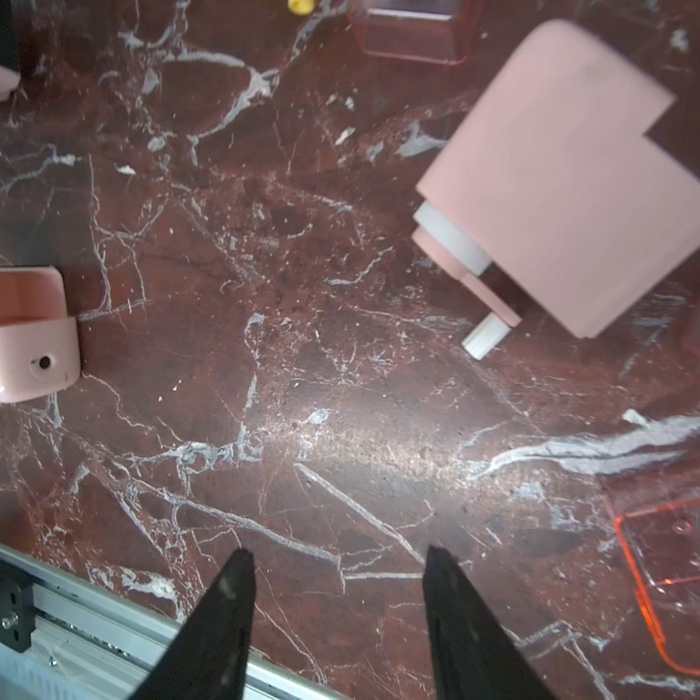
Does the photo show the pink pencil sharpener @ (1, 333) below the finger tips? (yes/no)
no

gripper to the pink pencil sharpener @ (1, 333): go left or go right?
left

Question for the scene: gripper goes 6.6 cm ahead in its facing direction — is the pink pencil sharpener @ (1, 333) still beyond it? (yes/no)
yes

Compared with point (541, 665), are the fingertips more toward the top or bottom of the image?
top

